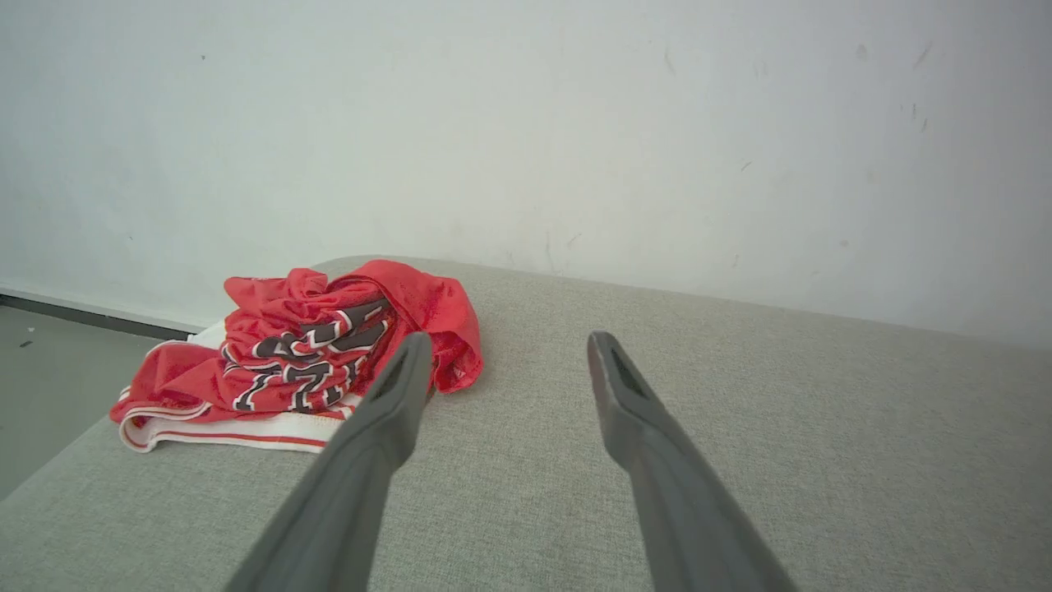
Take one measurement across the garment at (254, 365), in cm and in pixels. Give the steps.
Actual size ≈ 25.5 cm
Opposite edges: (132, 379), (480, 340)
Apparent size = sqrt((480 - 132)^2 + (379 - 340)^2) = 350 px
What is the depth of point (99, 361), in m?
0.867
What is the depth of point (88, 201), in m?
0.774
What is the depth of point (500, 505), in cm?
21.8
